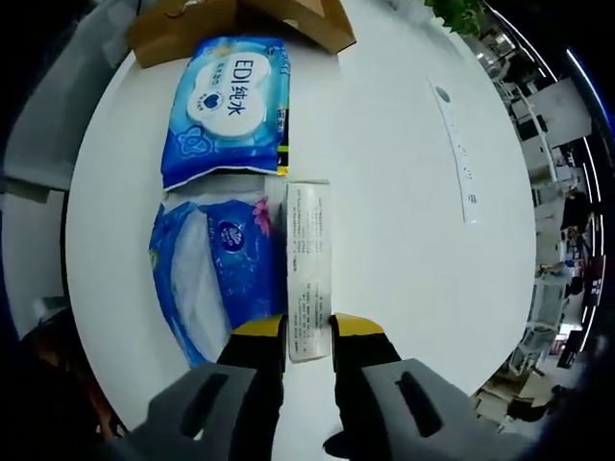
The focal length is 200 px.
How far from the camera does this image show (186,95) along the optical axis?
13.6cm

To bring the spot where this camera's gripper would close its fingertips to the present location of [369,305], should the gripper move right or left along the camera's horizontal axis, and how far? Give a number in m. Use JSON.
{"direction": "right", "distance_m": 0.052}

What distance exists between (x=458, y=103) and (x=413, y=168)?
0.906ft

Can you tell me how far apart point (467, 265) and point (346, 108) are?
0.282 meters

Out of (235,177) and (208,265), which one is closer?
(208,265)

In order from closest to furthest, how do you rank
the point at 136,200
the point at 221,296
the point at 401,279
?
the point at 221,296
the point at 136,200
the point at 401,279

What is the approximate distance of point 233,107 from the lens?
0.470ft

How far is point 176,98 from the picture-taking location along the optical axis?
0.136 m

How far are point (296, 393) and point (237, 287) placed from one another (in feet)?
0.515

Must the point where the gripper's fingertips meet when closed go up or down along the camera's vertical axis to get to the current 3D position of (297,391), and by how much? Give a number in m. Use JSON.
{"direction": "down", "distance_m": 0.124}

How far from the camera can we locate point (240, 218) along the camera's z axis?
127mm

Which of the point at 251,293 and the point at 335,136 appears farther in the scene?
the point at 335,136

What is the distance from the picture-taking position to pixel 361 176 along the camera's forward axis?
203mm

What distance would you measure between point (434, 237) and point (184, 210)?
0.862 feet

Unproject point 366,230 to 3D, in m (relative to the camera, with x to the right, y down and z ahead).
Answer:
(0.058, 0.003, 0.198)

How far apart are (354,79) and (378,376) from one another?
0.996ft

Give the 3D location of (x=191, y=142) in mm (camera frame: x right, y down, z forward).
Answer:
(-95, -69, 135)

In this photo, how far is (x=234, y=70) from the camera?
0.143 metres

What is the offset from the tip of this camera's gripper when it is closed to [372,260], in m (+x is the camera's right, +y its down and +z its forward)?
(0.053, -0.021, 0.069)

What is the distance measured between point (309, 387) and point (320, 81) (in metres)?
0.359

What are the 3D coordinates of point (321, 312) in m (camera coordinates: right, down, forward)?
(0.008, 0.054, 0.119)

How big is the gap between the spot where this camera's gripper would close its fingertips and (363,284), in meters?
0.079

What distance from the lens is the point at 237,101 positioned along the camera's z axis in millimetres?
144

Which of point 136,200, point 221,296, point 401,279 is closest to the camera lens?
point 221,296

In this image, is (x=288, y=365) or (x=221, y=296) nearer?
(x=221, y=296)

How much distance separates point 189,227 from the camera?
0.367 feet

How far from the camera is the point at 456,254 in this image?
0.753 feet
